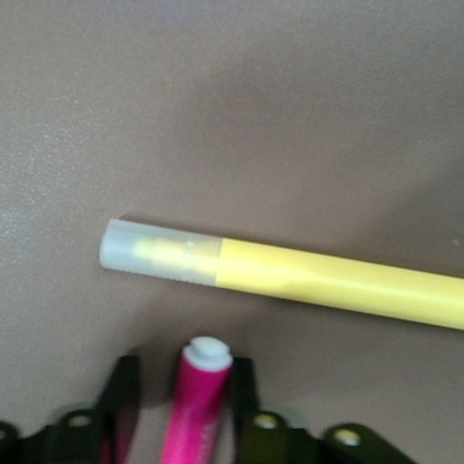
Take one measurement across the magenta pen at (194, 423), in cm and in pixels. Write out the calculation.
Physical span ~ 1.6 cm
Edge pixels: (169, 419), (217, 428)
Span in pixels = sqrt((217 - 169)**2 + (428 - 419)**2) = 49 px
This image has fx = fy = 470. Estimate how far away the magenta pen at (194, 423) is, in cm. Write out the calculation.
Depth = focal length * physical span / span in pixels = 470 * 1.6 / 49 = 15.3 cm
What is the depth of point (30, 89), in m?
0.14
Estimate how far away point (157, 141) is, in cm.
14.7
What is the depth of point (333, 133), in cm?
14.6
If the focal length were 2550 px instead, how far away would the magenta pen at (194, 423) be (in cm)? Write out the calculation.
Depth = focal length * physical span / span in pixels = 2550 * 1.6 / 49 = 83.3 cm
